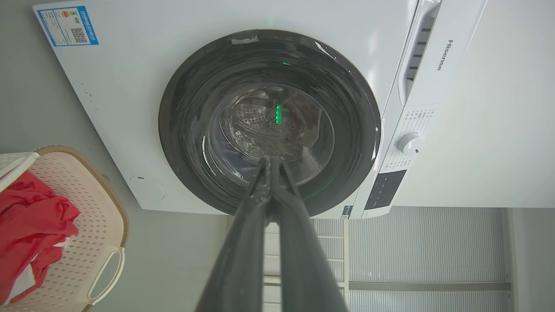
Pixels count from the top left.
* **the basket at pixel (97, 203) depth:** 19 inches
* **the spot at pixel (418, 74) depth value:** 17 inches
* **depth of the spot at pixel (373, 212):** 28 inches
* **direct distance the basket at pixel (97, 203)–the spot at pixel (373, 115):** 25 inches
* **the spot at pixel (373, 115) range from camera:** 17 inches
